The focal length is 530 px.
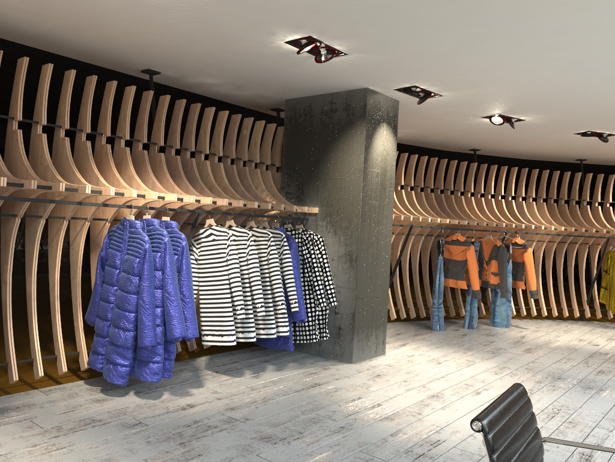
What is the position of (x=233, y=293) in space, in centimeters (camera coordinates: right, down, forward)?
(-61, 59, 441)

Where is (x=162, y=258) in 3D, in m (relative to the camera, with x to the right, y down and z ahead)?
(-1.09, 0.27, 3.99)

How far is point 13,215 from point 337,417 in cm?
281

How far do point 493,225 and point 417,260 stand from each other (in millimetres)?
1225

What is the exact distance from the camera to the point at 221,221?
553cm

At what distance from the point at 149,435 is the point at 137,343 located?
93cm

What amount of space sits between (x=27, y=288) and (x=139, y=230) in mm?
1089

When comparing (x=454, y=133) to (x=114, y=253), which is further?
(x=454, y=133)

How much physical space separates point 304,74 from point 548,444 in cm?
361

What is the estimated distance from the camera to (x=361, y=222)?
17.6 feet

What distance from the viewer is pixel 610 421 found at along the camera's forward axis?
160 inches

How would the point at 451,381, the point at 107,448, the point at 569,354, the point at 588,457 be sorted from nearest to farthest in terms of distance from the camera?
the point at 107,448 → the point at 588,457 → the point at 451,381 → the point at 569,354

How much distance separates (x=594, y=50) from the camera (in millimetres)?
3956

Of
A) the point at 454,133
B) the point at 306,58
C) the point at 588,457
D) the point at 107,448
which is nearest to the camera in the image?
the point at 107,448

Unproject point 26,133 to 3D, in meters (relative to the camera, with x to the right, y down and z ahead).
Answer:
(-5.41, -1.69, 10.23)

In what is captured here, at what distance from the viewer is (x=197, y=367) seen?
489 centimetres

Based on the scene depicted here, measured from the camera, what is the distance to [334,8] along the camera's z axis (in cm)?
346

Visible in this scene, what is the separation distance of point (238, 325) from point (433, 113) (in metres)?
3.48

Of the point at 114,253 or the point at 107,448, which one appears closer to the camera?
the point at 107,448

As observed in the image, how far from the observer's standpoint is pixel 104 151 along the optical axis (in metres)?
4.62

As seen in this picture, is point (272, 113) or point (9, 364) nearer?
point (9, 364)

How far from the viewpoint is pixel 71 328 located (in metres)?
6.34

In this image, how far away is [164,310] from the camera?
416cm
